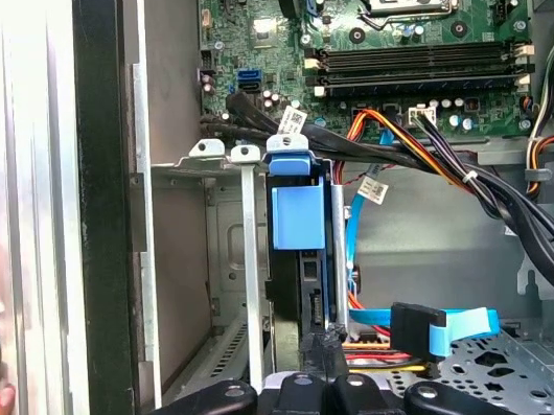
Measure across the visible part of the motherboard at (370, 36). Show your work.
Actual span: about 24.5 cm
Edge pixels: (200, 36), (529, 36)
Span in pixels = 529 - 200 = 329 px
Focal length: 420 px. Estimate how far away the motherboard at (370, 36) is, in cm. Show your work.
Distance = focal length * actual span / span in pixels = 420 * 24.5 / 329 = 31.3 cm
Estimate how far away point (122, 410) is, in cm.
16.0
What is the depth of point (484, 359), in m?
0.27
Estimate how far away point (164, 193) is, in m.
0.24
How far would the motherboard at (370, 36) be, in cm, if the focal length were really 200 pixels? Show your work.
Distance = focal length * actual span / span in pixels = 200 * 24.5 / 329 = 14.9 cm
